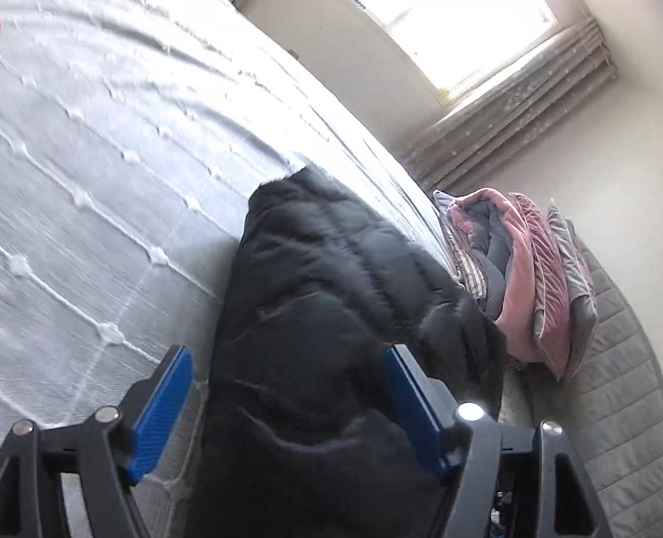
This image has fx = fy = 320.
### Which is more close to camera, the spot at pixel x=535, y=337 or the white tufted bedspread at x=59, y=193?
The white tufted bedspread at x=59, y=193.

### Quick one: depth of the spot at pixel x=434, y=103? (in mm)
2198 millimeters.

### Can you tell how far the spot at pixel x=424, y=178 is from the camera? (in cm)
244.2 centimeters.

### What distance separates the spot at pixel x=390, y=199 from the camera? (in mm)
722 millimeters.

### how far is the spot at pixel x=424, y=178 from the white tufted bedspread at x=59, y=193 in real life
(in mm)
2577 millimeters.

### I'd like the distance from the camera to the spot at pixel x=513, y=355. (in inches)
37.1 inches.

